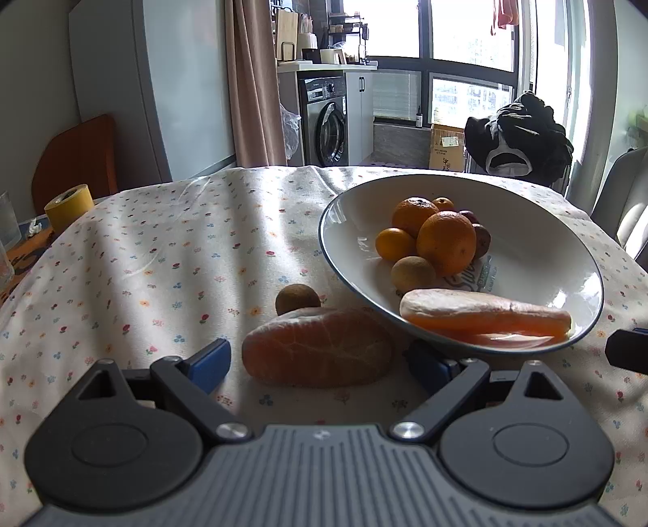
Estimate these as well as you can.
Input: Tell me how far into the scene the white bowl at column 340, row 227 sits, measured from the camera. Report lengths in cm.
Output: 20.4
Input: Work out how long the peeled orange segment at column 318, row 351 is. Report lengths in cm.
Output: 7.3
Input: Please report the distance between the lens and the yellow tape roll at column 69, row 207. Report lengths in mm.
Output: 304
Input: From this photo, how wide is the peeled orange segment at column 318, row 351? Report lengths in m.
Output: 0.039
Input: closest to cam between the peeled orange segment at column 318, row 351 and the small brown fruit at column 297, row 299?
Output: peeled orange segment
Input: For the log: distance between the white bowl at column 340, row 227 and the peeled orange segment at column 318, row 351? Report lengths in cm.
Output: 9.6
